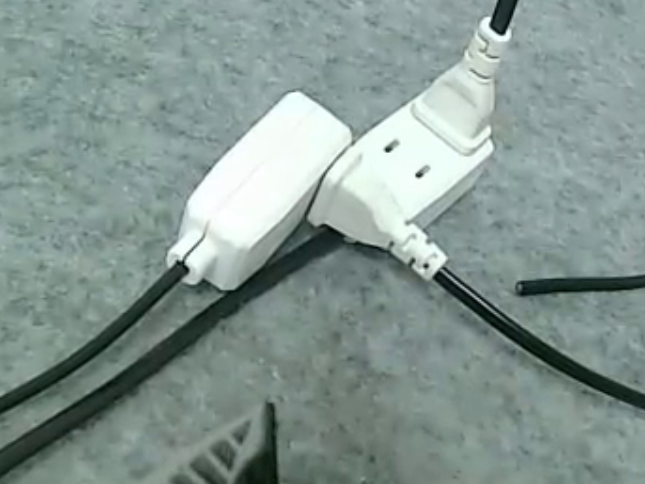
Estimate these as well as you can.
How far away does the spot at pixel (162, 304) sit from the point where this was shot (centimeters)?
About 21.4cm
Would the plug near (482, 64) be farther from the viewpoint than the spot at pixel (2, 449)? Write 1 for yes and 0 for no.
1
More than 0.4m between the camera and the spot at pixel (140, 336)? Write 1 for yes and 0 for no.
0
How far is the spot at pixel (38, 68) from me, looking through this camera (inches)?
About 10.1in
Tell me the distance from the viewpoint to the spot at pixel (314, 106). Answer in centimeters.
About 22.3cm
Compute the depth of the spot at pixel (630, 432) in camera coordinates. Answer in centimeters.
About 23.2cm
